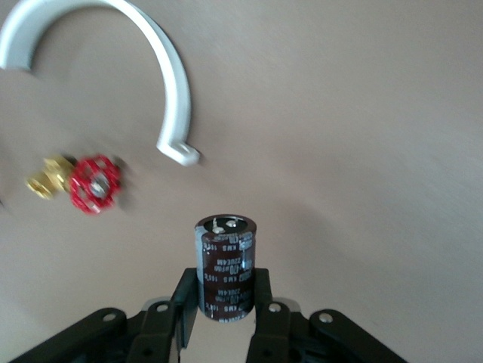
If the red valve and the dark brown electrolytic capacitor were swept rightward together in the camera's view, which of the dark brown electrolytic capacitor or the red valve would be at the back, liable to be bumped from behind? The red valve
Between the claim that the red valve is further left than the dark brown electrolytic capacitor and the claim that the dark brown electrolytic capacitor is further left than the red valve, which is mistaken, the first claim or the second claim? The second claim
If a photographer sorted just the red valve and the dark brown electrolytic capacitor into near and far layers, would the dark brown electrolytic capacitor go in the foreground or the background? The foreground
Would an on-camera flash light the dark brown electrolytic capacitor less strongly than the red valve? No
